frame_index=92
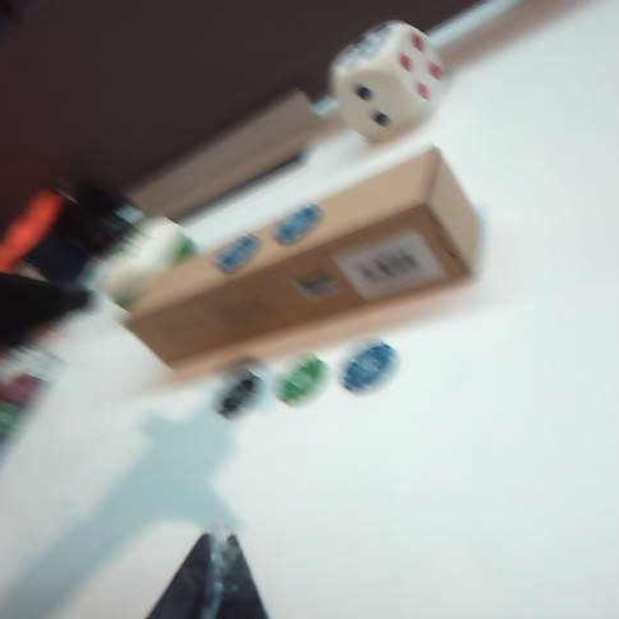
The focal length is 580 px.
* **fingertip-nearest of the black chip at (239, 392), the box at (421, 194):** The box.
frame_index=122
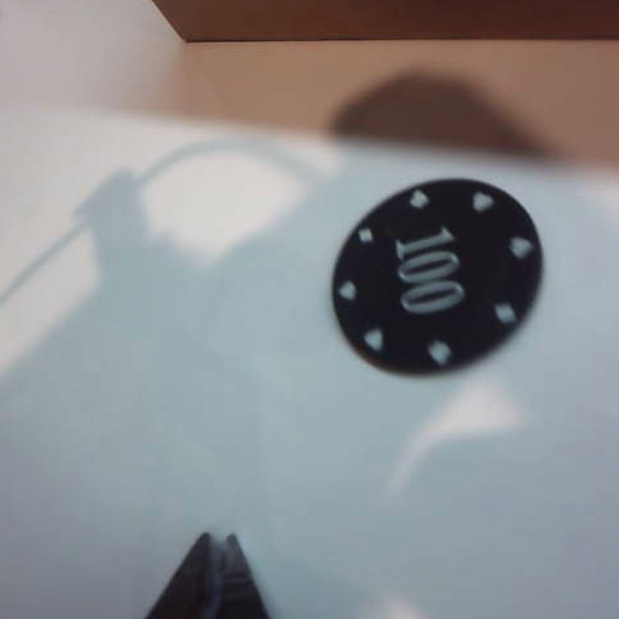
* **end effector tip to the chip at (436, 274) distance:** 6.0 cm.
